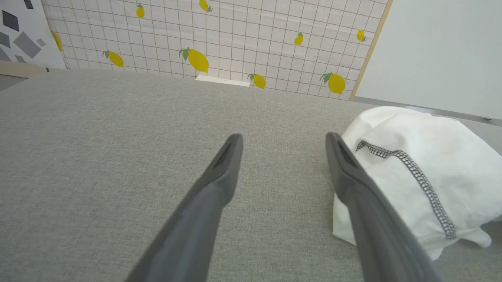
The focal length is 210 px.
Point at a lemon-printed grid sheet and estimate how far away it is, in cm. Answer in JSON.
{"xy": [274, 32], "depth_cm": 81.1}
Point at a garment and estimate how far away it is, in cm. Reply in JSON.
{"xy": [452, 186], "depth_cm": 15.4}
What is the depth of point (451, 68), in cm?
106.0
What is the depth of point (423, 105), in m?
1.178
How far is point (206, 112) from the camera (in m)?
0.304
